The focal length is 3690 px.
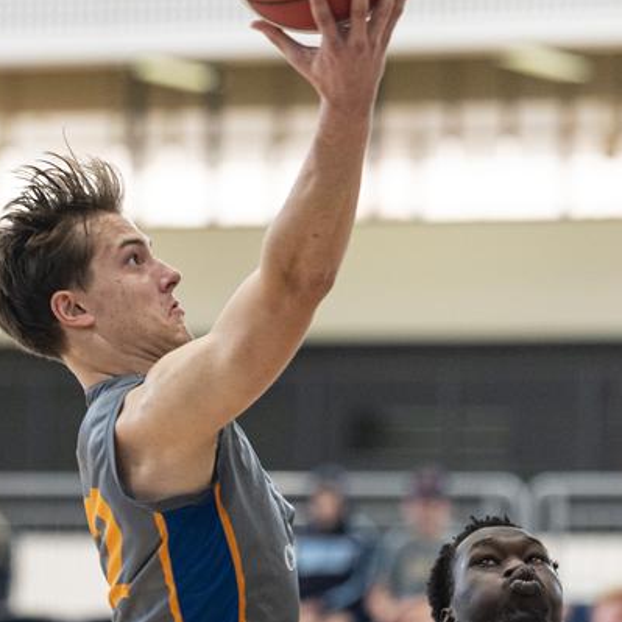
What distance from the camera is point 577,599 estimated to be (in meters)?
23.2

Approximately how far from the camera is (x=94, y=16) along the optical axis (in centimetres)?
2895

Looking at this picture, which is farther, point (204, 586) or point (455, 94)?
point (455, 94)

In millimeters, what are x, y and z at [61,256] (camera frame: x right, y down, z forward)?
(-445, -97, 6589)

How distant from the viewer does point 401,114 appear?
3193cm

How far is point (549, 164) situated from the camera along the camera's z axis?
3152 centimetres

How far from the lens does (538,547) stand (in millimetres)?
6786

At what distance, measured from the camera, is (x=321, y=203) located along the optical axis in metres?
5.67

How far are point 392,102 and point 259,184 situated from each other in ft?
5.09

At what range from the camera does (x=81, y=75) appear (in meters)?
33.3

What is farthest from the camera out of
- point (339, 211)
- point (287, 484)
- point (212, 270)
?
point (212, 270)

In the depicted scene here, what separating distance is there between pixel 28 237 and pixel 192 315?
26587 mm

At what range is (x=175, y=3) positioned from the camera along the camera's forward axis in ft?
94.2

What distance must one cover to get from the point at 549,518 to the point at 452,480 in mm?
3138

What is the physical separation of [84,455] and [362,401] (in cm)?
2494

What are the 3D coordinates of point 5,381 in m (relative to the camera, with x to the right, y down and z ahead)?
(-2.72, 0.62, 32.79)

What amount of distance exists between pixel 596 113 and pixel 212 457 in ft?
82.6

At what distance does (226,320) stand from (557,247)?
26191mm

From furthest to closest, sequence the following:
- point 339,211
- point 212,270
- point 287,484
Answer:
point 212,270 → point 287,484 → point 339,211

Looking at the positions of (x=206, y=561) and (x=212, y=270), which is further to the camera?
(x=212, y=270)

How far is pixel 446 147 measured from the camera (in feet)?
104

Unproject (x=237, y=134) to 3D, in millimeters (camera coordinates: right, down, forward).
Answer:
(-647, -1556, 32643)

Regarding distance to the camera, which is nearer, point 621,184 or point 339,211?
point 339,211
